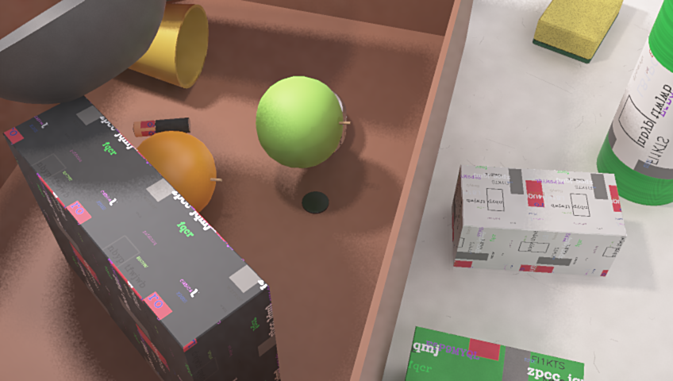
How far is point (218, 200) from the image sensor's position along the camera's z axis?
70.8cm

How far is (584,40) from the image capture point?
0.815m

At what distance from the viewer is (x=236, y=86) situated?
0.805 m

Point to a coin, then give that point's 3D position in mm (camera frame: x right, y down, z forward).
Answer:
(315, 202), at (-20, 12, 704)

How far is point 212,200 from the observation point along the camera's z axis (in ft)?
2.322

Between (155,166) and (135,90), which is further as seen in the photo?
(135,90)

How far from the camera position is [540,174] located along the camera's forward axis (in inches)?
25.68

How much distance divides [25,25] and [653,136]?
540 mm

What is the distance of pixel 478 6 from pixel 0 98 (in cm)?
54.2

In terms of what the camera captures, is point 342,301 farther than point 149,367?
Yes

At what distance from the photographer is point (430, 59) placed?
83.3cm

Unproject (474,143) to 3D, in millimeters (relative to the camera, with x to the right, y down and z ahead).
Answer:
(140, -48, 760)

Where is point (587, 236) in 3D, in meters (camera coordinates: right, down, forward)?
(0.207, 0.038, 0.617)

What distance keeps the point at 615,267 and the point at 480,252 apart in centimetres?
12.7

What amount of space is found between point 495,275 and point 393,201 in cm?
11.9

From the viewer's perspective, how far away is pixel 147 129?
67.8 cm

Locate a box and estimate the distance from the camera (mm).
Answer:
[146,250], 471 mm

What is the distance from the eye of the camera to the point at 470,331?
62.7 centimetres
